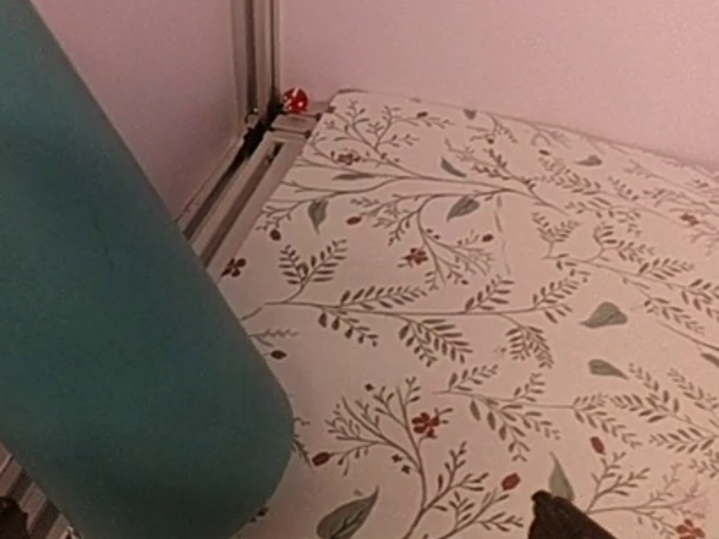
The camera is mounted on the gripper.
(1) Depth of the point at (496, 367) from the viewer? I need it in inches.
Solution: 11.8 in or so.
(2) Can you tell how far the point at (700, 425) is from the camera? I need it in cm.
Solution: Estimated at 27.7 cm.
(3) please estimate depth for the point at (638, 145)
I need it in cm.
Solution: Maybe 47.4 cm.
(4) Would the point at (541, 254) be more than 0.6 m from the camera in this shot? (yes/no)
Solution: No
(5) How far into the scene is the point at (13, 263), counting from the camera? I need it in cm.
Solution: Approximately 13.3 cm.
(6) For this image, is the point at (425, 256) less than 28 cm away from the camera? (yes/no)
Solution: No
